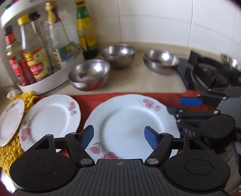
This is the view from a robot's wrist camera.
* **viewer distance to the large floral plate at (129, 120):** 23.4 cm
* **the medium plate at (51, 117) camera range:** 24.9 cm
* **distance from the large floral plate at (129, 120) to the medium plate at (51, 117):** 19.9 cm
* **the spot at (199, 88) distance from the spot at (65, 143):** 35.1 cm
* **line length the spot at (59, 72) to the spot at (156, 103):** 28.2 cm
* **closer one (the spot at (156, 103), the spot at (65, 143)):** the spot at (65, 143)
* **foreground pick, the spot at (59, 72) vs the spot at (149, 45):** the spot at (59, 72)
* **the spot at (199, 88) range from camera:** 27.6 cm
